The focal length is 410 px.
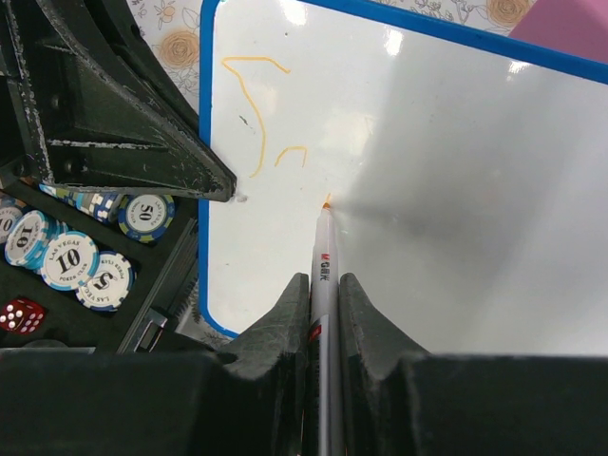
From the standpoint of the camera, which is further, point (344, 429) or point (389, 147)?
point (389, 147)

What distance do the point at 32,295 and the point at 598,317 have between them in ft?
1.09

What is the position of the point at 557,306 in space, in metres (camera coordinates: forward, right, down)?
(0.186, 0.120, 0.037)

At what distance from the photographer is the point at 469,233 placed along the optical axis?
18.1 centimetres

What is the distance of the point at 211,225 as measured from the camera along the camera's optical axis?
9.02 inches

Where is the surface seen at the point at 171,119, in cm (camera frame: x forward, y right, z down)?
(18.6, -5.9, -4.8)

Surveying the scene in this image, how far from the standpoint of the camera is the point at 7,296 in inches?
11.04

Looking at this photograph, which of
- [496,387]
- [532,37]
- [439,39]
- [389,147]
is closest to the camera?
[496,387]

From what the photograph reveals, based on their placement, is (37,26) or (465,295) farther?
(465,295)

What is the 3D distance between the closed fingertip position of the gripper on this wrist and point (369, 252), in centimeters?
6.5

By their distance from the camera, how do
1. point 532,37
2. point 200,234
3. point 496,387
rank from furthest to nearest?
point 532,37 > point 200,234 > point 496,387

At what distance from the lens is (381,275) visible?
213 millimetres

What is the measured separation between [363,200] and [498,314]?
0.09 metres

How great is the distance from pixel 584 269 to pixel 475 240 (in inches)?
1.87

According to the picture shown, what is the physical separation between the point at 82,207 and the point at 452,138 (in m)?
0.24

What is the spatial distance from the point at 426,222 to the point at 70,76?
6.53 inches

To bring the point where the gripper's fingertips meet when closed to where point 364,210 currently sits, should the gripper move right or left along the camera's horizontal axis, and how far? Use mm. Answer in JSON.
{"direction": "right", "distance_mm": 21}

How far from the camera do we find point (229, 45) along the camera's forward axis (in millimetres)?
168

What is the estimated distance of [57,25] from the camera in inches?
6.10

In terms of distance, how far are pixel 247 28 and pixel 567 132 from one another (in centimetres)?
12.6

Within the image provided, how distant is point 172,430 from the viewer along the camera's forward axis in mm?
31

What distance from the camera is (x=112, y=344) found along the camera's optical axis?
0.869 feet

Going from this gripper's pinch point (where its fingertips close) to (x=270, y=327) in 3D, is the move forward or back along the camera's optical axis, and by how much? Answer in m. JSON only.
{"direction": "back", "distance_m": 0.054}

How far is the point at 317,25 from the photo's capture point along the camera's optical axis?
6.10 inches

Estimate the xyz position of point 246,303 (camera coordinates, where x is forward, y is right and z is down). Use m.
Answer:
(0.257, -0.035, 0.047)

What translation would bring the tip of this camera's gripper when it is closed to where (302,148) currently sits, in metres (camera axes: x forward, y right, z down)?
(0.035, -0.008, -0.055)
